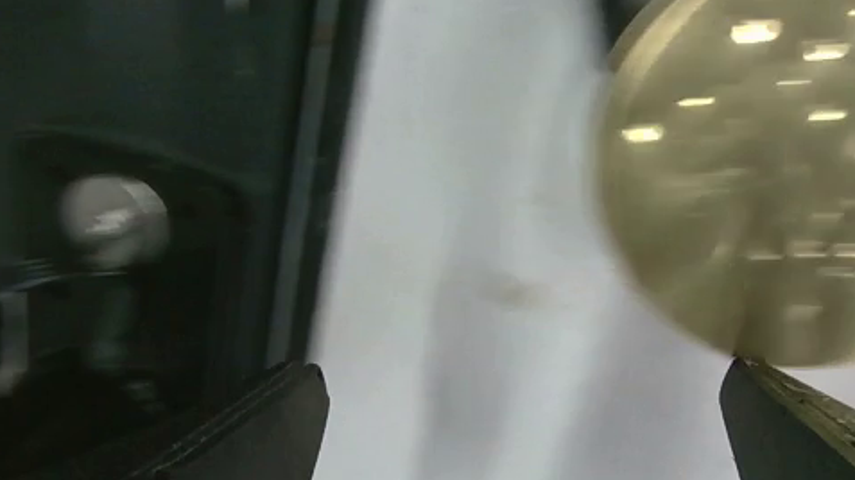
1. Does aligning the hand with the lid seen at (834, 140) involve moving right? Reply YES or NO.
YES
2. How far should I advance the hand so its fingertips are level with the lid seen at (834, 140)? [meters] Just the number.
0.015
